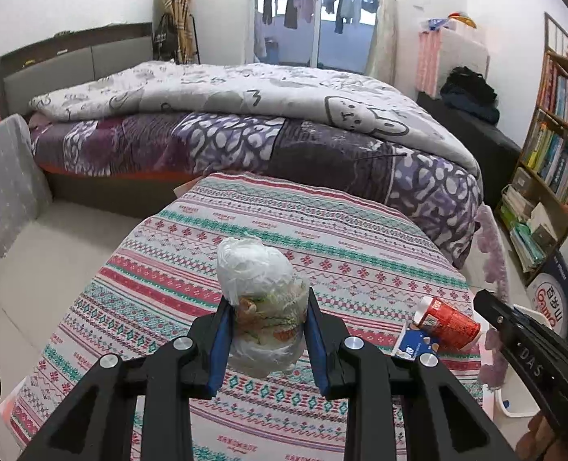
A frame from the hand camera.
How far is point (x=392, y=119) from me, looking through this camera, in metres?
0.547
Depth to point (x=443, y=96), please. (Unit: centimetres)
133.8
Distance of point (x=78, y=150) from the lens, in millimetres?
629
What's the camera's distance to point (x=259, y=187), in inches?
20.0
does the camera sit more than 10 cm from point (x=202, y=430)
Yes
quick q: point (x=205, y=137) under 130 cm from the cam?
Yes
